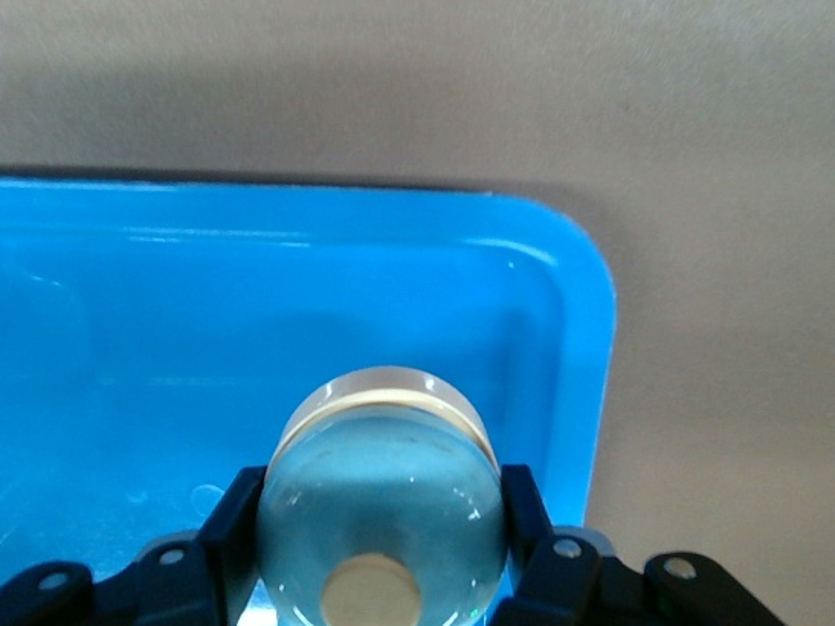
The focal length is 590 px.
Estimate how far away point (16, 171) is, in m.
0.19
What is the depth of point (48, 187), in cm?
16.0
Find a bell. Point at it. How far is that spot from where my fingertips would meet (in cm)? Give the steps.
Where the fingertips would meet: at (384, 490), depth ≈ 16.4 cm
Bell: at (385, 504), depth ≈ 12.0 cm
Forward = object depth - fingertip depth = 12.0 - 16.4 = -4.4 cm
Right of the fingertips ≈ 0.3 cm
Down from the fingertips ≈ -1.3 cm
Distance = sqrt(forward^2 + right^2 + down^2) = sqrt((-4.4)^2 + 0.3^2 + (-1.3)^2) = 4.6 cm
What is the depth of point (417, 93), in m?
0.18
